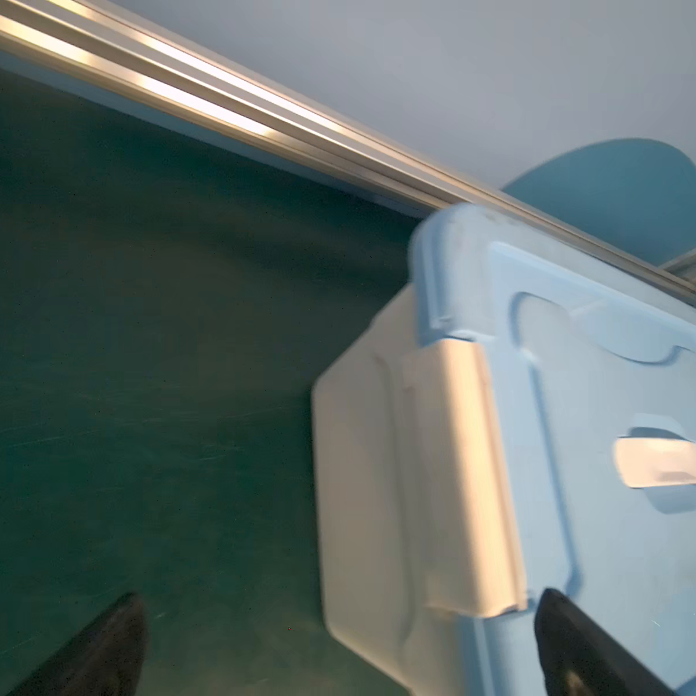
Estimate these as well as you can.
**How far away from the fingertips is the lid, in centimeters? A rough figure will do. Number only.**
18

**Is the white bin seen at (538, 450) less than 5.7 centimeters from the gripper's fingertips? Yes or no?**
no

